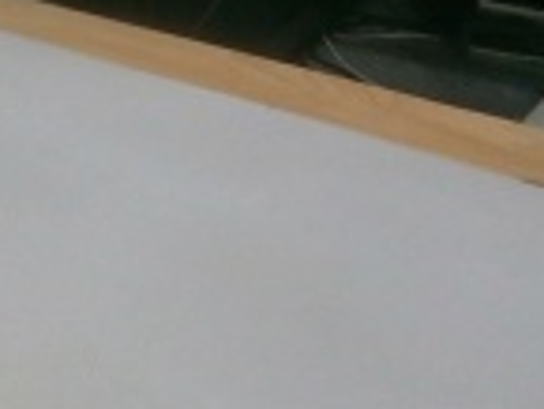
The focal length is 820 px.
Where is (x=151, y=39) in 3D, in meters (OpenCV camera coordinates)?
(-0.093, -0.127, 0.628)

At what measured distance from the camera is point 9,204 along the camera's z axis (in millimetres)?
409

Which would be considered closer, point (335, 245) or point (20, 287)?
point (20, 287)

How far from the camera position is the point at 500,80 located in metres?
1.96

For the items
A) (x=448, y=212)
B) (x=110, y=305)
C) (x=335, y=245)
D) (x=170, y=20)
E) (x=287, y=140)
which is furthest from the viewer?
(x=170, y=20)

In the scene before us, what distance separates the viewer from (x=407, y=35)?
84.40 inches

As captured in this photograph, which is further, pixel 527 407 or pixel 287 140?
pixel 287 140

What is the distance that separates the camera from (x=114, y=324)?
0.34m

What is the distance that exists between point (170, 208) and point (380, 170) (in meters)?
0.12

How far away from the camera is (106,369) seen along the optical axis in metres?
0.32

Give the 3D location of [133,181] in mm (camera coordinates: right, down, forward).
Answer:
(-74, -12, 432)

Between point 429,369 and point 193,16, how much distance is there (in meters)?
1.45

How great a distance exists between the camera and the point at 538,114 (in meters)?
1.78

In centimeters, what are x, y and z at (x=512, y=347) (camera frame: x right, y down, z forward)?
(9.2, 5.7, 35.1)

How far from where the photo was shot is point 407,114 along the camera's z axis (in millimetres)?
548

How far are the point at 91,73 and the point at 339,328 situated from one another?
0.28m

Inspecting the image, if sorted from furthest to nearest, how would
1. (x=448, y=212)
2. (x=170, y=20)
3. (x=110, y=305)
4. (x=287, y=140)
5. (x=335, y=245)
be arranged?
(x=170, y=20)
(x=287, y=140)
(x=448, y=212)
(x=335, y=245)
(x=110, y=305)

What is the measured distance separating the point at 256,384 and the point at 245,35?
1.49m

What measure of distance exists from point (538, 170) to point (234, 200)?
0.601 feet

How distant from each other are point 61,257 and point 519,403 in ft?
0.66

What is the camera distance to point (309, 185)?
17.30 inches

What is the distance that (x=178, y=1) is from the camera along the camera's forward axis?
1.68 m
